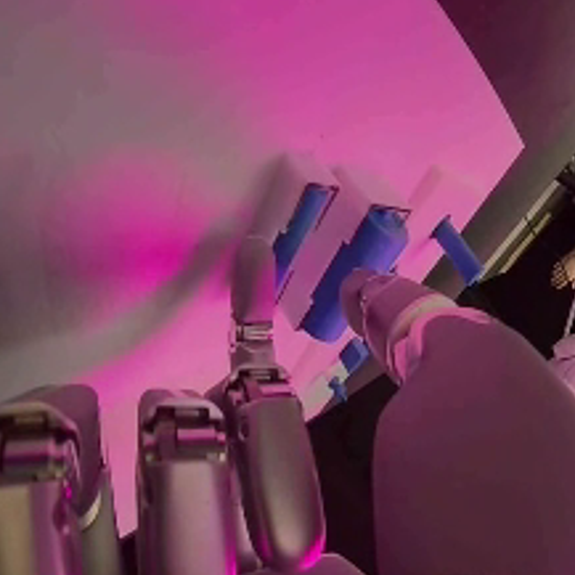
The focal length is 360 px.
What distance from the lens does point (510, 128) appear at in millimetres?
236

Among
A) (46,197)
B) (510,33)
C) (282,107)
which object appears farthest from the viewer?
(510,33)

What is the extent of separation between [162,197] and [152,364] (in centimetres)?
7.4

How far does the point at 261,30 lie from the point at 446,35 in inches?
3.52

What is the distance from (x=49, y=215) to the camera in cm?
8.2

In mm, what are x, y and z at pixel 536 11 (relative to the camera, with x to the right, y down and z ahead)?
(136, -132, 152)

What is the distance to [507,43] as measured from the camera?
15.9 centimetres

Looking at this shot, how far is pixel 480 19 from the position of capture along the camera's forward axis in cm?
13.4

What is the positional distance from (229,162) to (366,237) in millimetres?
64

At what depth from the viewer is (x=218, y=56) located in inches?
3.42

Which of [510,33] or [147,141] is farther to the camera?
[510,33]

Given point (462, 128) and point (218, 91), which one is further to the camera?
point (462, 128)

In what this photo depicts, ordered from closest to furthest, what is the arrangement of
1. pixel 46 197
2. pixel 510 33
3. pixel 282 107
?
pixel 46 197 → pixel 282 107 → pixel 510 33

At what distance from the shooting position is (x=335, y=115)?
12.7 centimetres

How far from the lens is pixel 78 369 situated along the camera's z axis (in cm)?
12.2

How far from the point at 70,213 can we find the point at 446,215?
9.56 inches

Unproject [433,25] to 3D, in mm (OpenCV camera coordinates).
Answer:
(55, -86, 122)

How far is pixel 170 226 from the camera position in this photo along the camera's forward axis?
0.373 ft

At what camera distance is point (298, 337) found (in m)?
0.243

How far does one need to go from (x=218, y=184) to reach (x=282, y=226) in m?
0.027

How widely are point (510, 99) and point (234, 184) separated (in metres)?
0.204

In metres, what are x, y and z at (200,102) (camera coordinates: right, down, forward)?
(-0.024, -0.041, 0.092)

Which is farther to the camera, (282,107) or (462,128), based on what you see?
(462,128)
